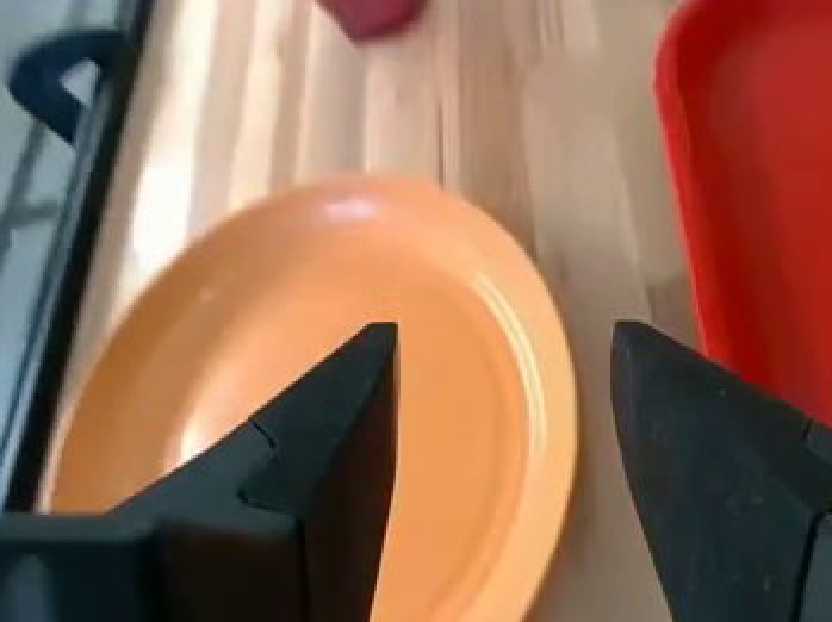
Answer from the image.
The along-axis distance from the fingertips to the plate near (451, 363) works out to 8 inches.
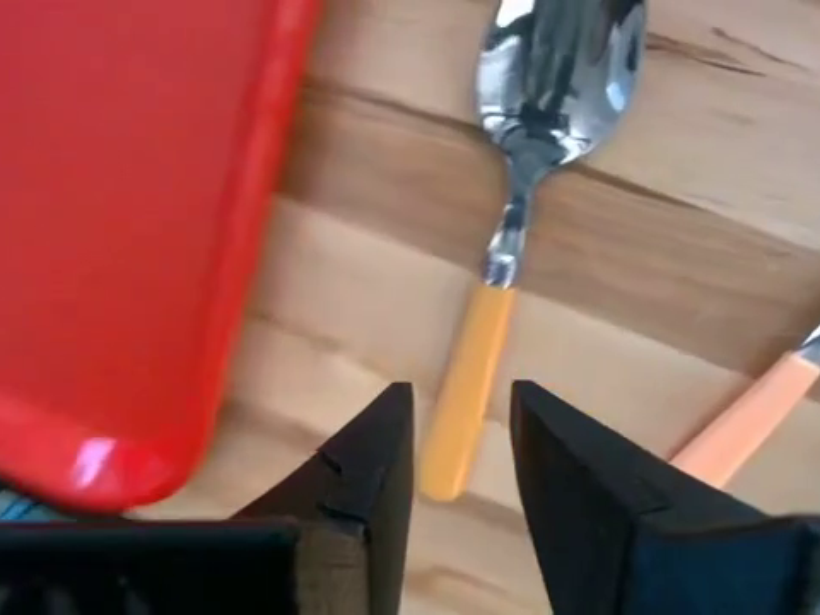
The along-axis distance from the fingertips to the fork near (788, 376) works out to 3 inches.
